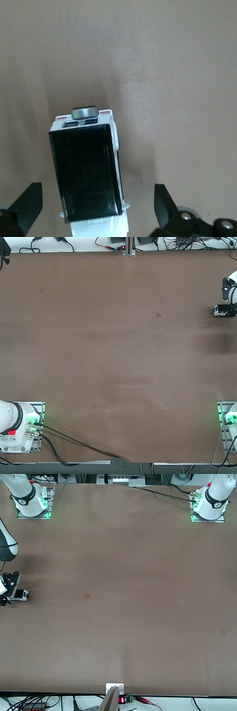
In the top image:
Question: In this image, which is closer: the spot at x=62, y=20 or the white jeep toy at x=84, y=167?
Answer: white jeep toy at x=84, y=167

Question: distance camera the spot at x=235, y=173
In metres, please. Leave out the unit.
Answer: 0.198

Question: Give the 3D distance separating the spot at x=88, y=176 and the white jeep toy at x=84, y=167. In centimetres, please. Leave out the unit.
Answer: 0.7

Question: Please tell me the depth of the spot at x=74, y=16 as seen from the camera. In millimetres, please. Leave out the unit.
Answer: 165

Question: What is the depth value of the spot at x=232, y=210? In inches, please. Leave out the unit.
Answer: 8.0

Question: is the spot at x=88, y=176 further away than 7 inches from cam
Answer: no

